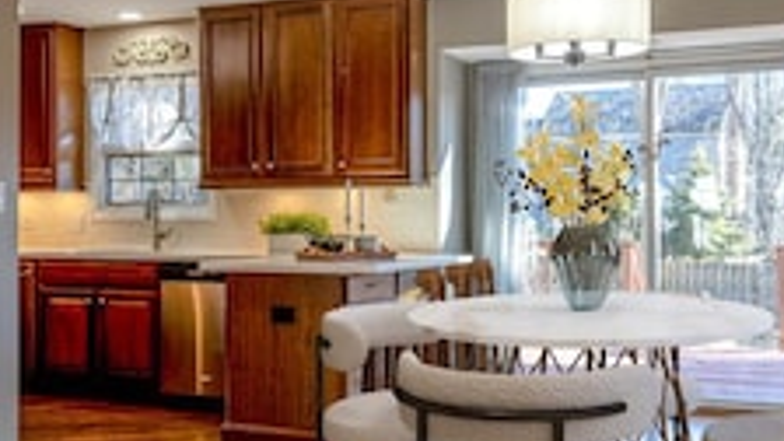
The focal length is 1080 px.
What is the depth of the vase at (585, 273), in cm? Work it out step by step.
Edge pixels: (585, 224), (585, 311)
Actual span ≈ 25.9 cm
Apparent span = 311 - 224 = 87 px
Distance from the camera = focal length × actual span / apparent span = 1080 × 25.9 / 87 = 321.5 cm
